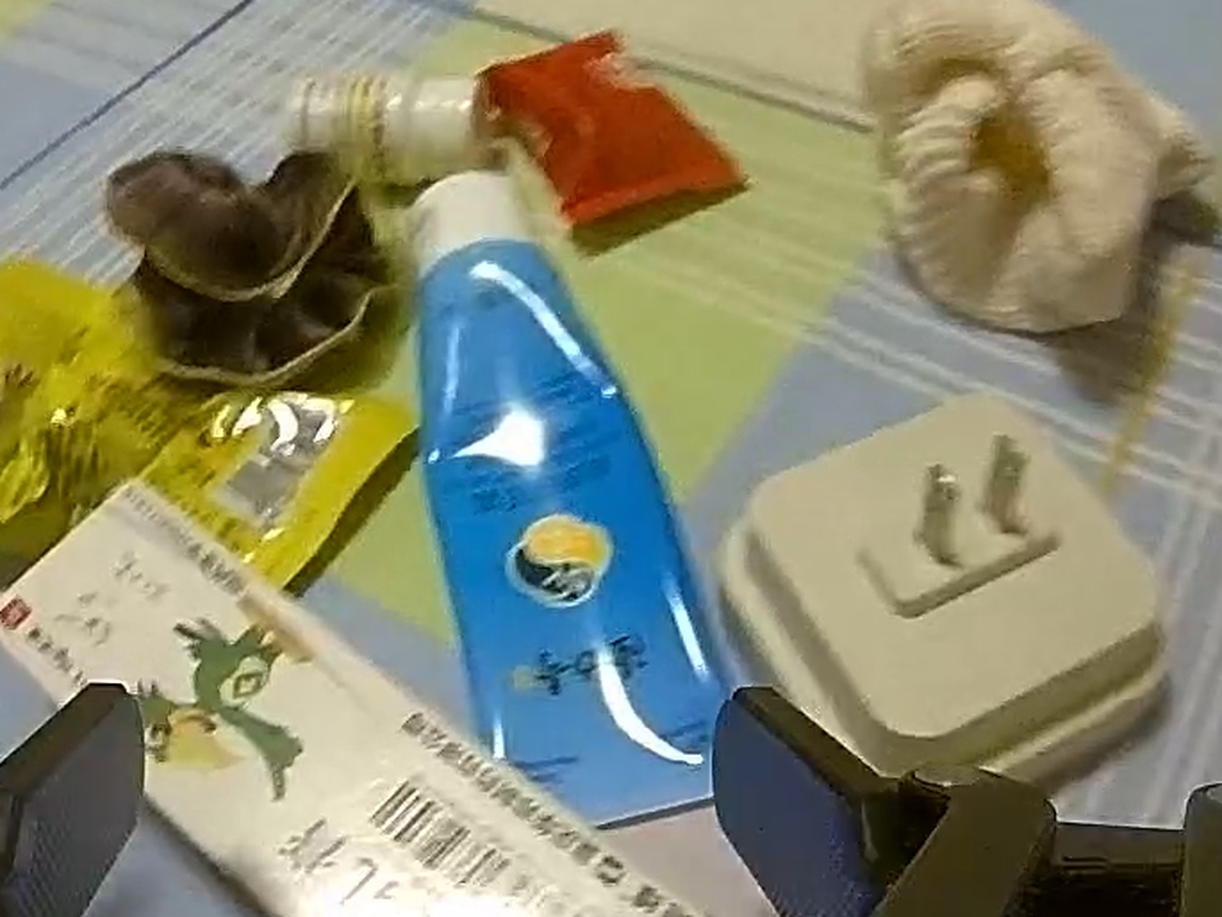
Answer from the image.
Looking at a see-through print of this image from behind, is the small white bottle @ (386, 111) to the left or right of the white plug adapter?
right
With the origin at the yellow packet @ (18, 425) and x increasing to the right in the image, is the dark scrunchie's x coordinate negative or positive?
positive
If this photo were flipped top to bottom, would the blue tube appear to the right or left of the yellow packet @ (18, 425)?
right
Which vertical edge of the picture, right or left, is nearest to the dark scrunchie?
left
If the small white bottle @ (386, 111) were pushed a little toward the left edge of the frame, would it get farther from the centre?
yes
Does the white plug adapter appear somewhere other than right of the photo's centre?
no
